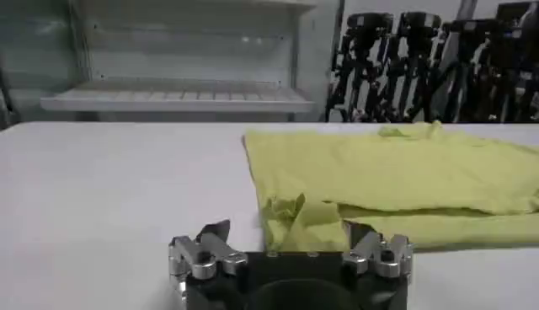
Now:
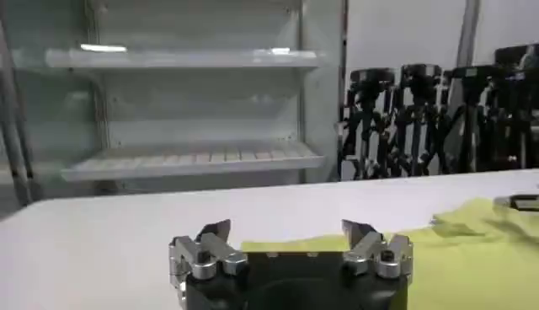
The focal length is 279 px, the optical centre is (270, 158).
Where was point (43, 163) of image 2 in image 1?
[21, 91]
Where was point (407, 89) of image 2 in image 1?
[403, 39]
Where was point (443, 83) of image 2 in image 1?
[440, 36]
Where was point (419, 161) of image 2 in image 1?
[405, 114]
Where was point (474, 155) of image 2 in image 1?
[458, 112]
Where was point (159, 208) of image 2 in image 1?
[149, 136]
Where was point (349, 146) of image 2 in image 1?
[339, 94]
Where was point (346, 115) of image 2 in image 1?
[339, 63]
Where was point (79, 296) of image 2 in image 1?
[77, 204]
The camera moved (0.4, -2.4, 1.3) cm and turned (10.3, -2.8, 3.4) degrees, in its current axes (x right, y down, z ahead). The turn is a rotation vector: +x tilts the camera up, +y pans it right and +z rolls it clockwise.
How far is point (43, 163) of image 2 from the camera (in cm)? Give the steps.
In image 1: (21, 91)
Lens distortion: small
With the camera's turn undone = (21, 91) rotated by (-10.3, 2.8, -3.4) degrees = (47, 157)
Disparity in y = 157 − 163 = -6 px, too small to triangulate
Estimated depth ≈ 84.3 cm
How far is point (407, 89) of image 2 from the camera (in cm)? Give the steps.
In image 1: (403, 39)
Lens distortion: small
With the camera's turn undone = (403, 39) rotated by (-10.3, 2.8, -3.4) degrees = (406, 85)
Disparity in y = 85 − 89 = -4 px, too small to triangulate
Estimated depth ≈ 129.4 cm
